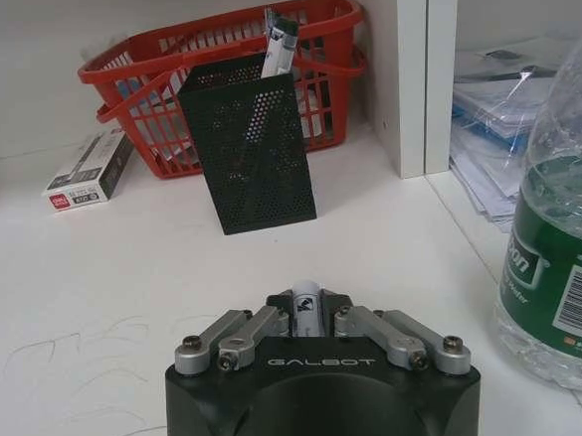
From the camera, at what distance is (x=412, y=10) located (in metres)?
0.242

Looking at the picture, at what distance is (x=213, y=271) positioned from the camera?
267 mm

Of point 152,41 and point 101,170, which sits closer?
point 101,170

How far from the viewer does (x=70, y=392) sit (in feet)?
0.686

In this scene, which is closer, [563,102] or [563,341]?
[563,102]

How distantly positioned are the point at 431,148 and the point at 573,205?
0.189 metres

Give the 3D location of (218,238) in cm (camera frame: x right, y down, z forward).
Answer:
(-5.5, 1.6, 29.6)

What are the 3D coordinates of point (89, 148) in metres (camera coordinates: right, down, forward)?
(-0.230, -0.079, 0.439)

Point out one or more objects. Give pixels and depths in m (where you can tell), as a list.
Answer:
- clear ribbed water bottle (562, 261)
- black perforated metal pen cup (251, 152): 0.259 m
- small flat carton (88, 170): 0.390 m
- red plastic basket (303, 68): 0.309 m
- slim white-and-dark pen (305, 316)

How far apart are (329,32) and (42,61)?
374 millimetres

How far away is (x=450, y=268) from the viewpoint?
0.759 feet

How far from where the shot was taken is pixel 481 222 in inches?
10.16

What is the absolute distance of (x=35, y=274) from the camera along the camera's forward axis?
11.89 inches

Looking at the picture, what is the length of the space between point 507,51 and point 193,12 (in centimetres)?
36.5

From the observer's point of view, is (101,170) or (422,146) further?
(101,170)

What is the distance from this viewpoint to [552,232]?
0.128 meters

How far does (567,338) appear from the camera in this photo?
143 millimetres

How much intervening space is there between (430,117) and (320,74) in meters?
0.097
